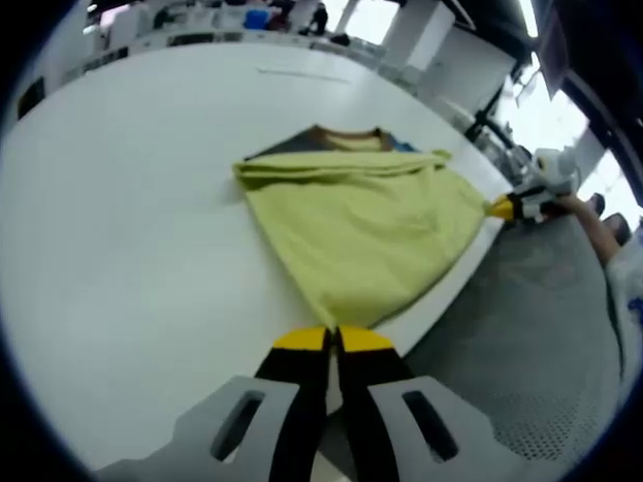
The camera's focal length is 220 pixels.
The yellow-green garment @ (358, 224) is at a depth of 0.185 m.
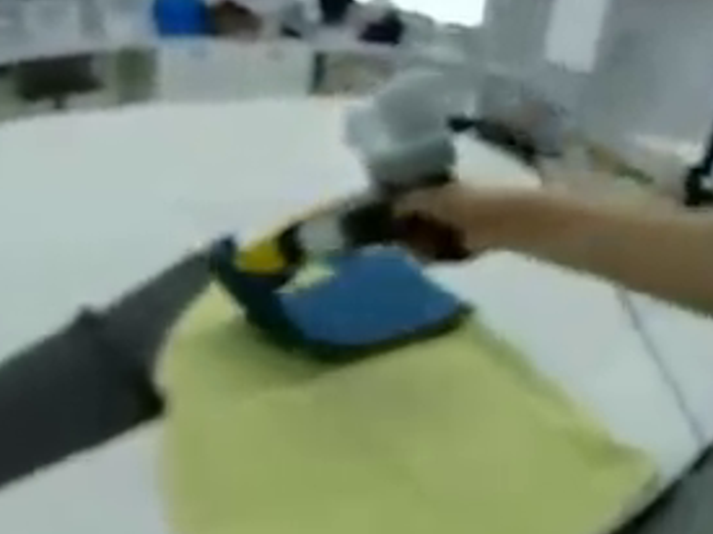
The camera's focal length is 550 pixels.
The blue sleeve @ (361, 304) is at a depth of 0.542 m.
